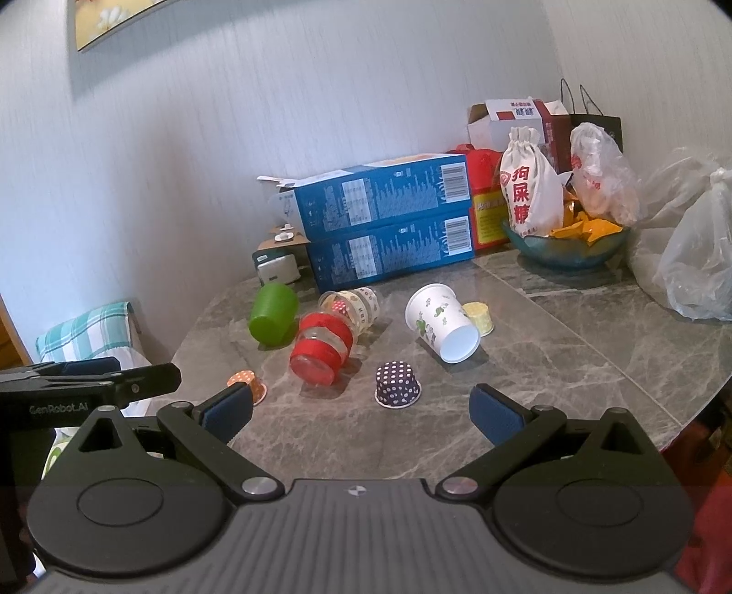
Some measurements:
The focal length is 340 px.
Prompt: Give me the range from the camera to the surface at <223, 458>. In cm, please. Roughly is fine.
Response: 6 cm

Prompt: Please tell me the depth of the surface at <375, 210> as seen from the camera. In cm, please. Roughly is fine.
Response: 57 cm

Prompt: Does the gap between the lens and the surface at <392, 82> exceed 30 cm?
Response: yes

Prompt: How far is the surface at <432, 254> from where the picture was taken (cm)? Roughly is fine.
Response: 62 cm

